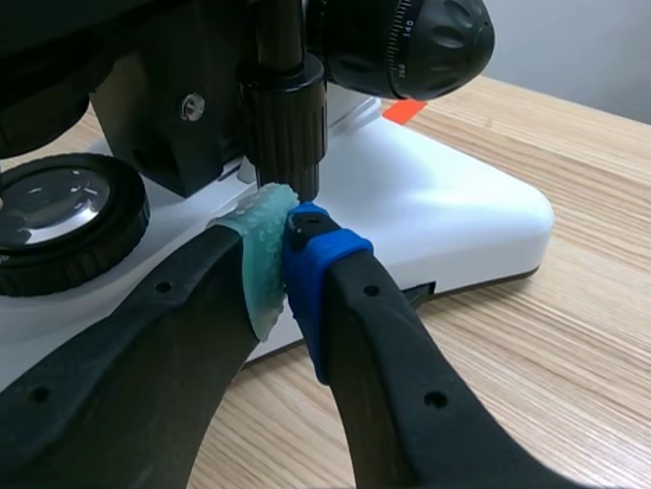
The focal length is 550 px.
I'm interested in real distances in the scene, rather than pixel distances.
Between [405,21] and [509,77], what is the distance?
3.792 feet

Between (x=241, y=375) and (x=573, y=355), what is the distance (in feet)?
0.481

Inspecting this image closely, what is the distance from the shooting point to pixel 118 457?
0.073 metres

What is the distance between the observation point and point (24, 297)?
0.176 m

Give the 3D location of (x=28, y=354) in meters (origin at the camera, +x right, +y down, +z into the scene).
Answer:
(-0.093, 0.034, 0.172)

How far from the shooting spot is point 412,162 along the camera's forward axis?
257mm

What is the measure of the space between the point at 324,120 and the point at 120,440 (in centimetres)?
12.2

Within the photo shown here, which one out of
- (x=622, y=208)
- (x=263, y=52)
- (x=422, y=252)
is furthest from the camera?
(x=622, y=208)

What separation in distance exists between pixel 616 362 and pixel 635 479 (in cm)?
5.2

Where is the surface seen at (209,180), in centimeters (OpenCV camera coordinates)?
(-4.6, -2.5, 21.4)

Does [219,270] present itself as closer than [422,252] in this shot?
Yes

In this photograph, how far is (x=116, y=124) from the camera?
0.206m

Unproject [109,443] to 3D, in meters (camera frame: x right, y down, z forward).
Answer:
(-0.028, 0.025, 0.071)

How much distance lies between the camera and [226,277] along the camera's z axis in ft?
0.339

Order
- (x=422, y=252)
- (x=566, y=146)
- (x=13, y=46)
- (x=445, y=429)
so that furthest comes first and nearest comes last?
(x=566, y=146) > (x=422, y=252) > (x=13, y=46) > (x=445, y=429)

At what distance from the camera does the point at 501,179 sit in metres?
0.257

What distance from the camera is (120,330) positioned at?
0.079 m

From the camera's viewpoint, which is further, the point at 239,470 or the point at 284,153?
the point at 239,470

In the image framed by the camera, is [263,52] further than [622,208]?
No

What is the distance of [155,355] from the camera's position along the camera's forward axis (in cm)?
8.1

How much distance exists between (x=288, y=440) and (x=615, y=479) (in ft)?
0.404

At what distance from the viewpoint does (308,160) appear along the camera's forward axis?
0.173 metres

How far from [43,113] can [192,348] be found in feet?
0.254
